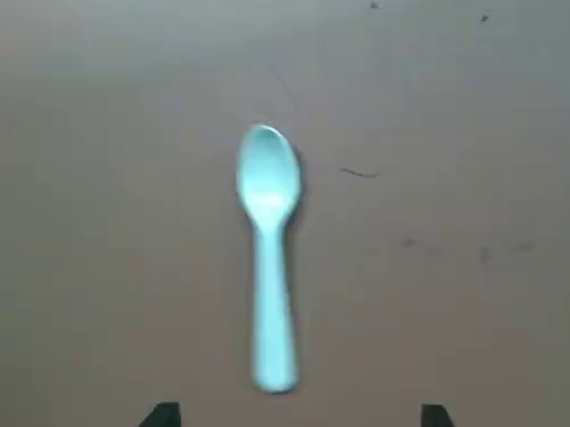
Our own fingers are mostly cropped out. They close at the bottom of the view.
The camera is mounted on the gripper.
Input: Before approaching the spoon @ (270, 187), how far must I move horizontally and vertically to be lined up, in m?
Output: left 0.025 m, up 0.083 m
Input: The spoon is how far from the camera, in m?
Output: 0.250 m
